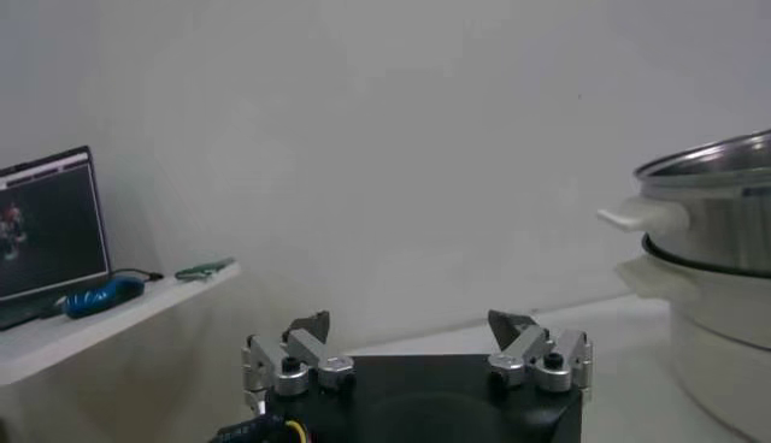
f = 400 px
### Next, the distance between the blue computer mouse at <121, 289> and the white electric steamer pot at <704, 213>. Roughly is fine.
0.59 m

